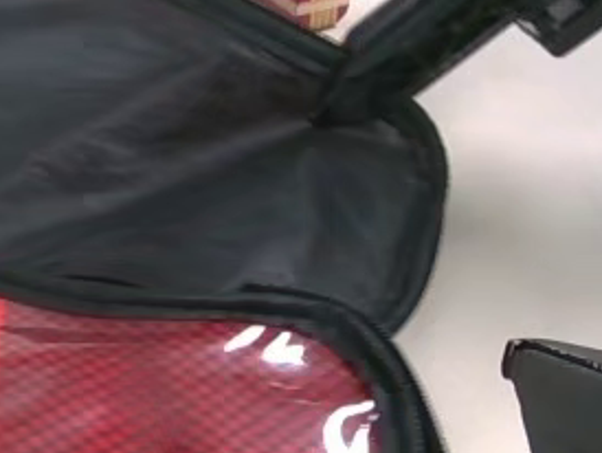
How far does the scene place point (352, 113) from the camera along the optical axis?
0.302 meters

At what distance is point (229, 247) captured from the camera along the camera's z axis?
0.268m

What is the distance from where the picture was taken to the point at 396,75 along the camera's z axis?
0.952 ft

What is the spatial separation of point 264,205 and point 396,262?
4.6cm

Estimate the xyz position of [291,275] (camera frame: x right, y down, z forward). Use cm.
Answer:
(-0.4, 1.5, 26.2)

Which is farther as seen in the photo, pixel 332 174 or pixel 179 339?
pixel 332 174

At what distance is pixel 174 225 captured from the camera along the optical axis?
27.1 cm

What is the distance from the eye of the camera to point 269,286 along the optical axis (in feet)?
0.785

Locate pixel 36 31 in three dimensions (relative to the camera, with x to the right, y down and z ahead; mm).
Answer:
(-95, -71, 307)

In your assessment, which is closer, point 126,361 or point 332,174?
point 126,361

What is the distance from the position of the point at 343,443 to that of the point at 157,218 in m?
0.105

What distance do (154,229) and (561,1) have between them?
0.445 feet

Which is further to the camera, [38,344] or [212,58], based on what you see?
[212,58]

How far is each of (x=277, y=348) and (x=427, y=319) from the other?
0.059m

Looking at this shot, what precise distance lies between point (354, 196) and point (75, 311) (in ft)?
0.369

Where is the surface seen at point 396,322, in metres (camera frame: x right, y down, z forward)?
(0.026, 0.028, 0.254)

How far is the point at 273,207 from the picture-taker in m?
0.285

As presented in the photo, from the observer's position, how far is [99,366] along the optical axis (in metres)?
0.203

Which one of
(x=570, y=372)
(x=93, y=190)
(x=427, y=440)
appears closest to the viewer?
(x=570, y=372)

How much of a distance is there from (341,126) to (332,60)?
22 mm

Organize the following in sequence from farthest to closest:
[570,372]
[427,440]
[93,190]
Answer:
[93,190] > [427,440] > [570,372]

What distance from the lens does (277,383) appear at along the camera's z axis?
8.14 inches

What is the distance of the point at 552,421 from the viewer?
0.099m
